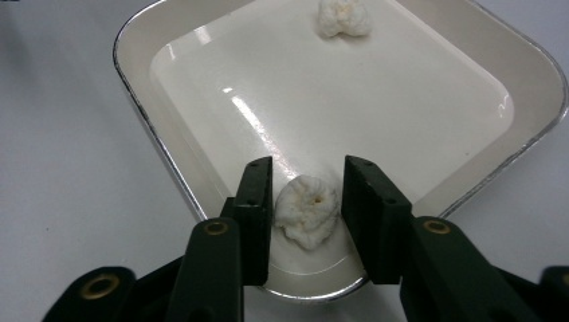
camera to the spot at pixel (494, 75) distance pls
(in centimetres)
13.4 centimetres
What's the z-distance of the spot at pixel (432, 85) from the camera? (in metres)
0.135 metres
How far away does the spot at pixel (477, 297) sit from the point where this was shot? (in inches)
1.8 inches
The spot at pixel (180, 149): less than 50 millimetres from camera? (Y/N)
N
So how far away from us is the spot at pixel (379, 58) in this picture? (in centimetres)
14.2 centimetres
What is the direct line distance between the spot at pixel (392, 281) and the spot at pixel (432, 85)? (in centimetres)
10.0 centimetres
